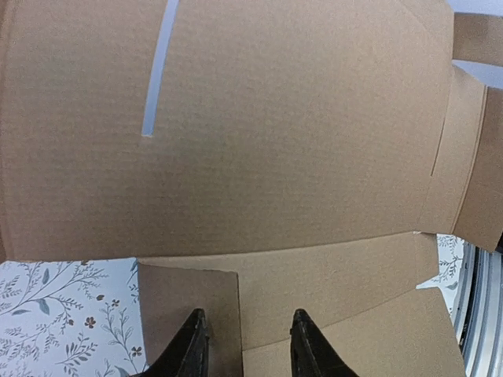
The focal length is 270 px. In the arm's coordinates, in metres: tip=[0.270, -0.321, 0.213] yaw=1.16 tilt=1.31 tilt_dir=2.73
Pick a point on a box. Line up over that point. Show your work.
Box: pixel (322, 133)
Going straight down, the gripper lands: below the picture
Error right in the picture ~ 0.039 m
Error up in the picture ~ 0.085 m
Picture right, in the arm's axes = (cos(yaw), sin(yaw)) = (cos(1.16), sin(1.16)) = (0.399, 0.917)
Picture up, in the arm's axes = (-sin(yaw), cos(yaw)) = (-0.917, 0.399)
Move = error right * picture right + error up * picture up = 0.039 * (0.399, 0.917) + 0.085 * (-0.917, 0.399) = (-0.062, 0.070) m
New position = tip + move = (0.270, -0.321) + (-0.062, 0.070) = (0.208, -0.251) m
Length of the move = sqrt((-0.062)**2 + 0.070**2) = 0.094 m
Already lined up (within 0.02 m)? 0.094 >= 0.02, so no
